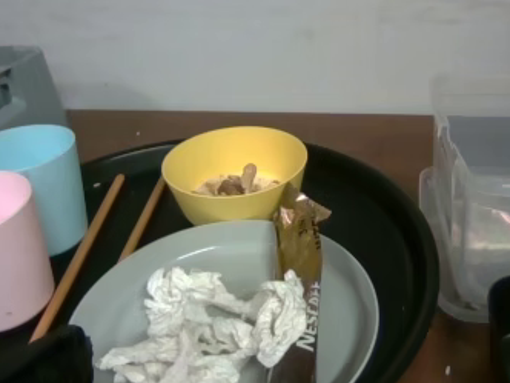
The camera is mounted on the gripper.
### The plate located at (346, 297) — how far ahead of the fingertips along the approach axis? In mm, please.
191 mm

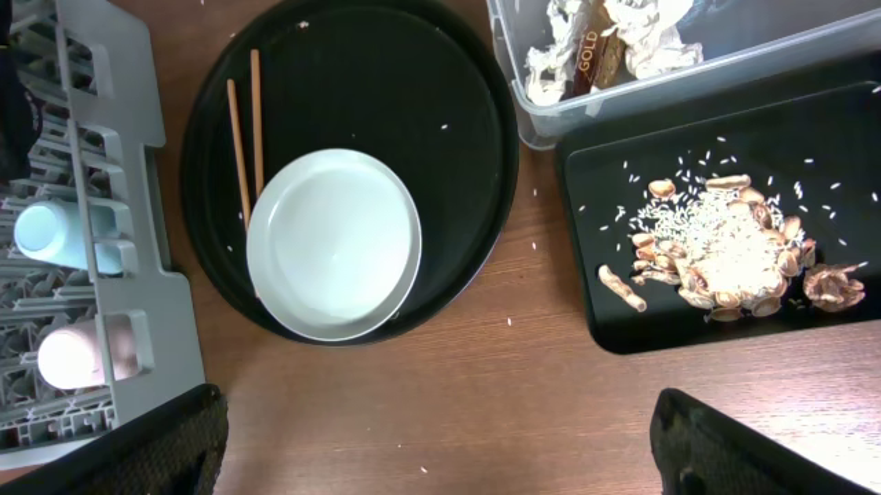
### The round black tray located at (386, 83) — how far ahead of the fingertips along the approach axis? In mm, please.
407 mm

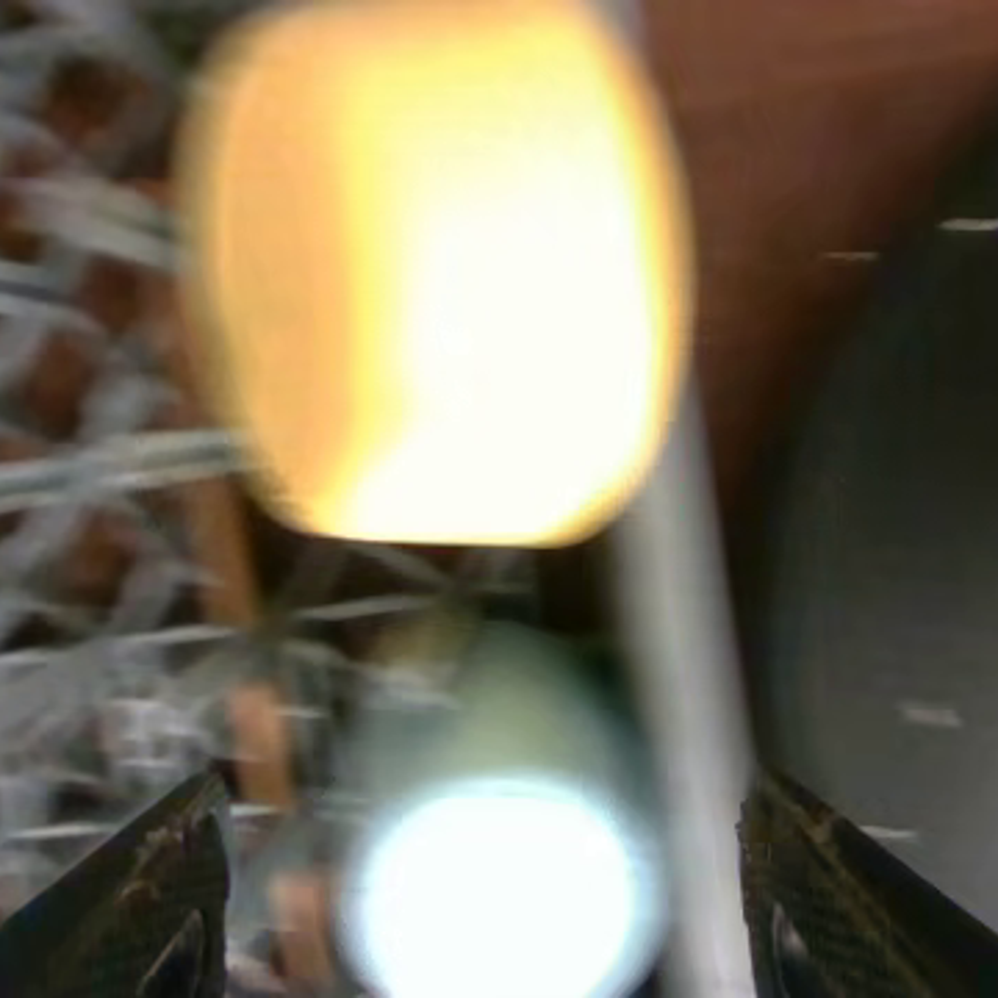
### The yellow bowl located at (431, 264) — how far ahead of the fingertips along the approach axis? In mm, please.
78 mm

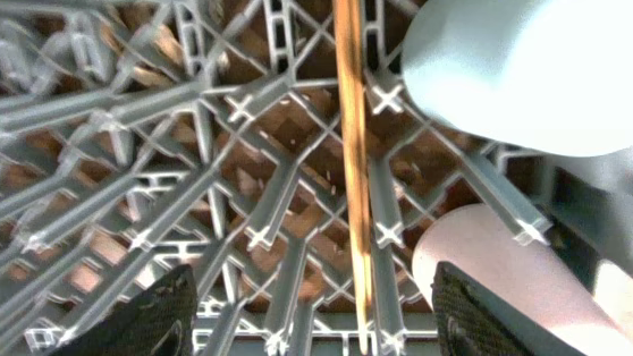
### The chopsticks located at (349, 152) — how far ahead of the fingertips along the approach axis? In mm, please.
118 mm

